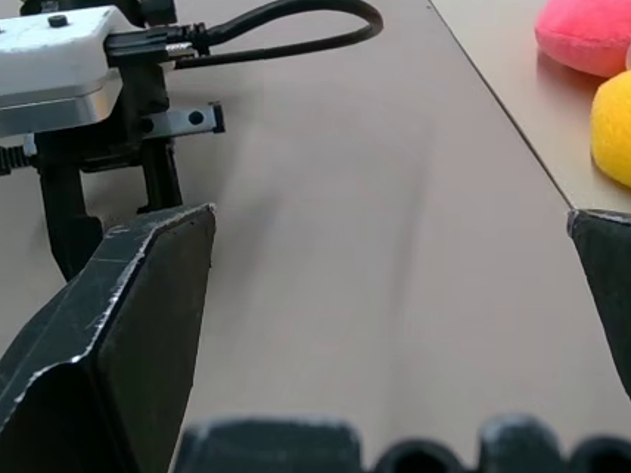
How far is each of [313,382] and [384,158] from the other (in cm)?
11.3

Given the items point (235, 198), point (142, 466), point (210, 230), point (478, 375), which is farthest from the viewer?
point (235, 198)

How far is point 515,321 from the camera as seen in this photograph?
0.746ft

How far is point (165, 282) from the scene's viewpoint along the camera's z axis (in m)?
0.078

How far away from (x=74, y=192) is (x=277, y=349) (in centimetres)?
9.6

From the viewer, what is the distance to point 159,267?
7.6 cm

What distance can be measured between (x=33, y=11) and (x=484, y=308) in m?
0.209

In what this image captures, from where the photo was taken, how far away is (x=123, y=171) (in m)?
0.282

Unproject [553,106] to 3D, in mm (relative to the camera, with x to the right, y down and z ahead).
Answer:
(123, -67, 288)

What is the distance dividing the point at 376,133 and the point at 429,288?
3.50 inches

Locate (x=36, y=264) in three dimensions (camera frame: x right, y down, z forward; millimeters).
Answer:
(-119, 12, 255)

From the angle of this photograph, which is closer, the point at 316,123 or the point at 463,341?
the point at 463,341

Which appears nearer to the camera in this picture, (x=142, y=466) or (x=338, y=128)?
(x=142, y=466)

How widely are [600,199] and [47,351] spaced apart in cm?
25.1

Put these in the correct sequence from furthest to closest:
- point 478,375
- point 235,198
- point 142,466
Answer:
point 235,198 > point 478,375 > point 142,466

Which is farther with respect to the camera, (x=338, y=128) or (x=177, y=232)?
(x=338, y=128)

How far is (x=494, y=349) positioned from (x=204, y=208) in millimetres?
156

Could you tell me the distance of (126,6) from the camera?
232 mm

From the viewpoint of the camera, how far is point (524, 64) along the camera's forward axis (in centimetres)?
30.8

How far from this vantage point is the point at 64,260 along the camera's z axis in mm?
218

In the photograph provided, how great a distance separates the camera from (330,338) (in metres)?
0.229

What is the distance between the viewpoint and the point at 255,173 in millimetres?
275

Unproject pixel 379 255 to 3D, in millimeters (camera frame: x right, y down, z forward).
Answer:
(28, 8, 248)
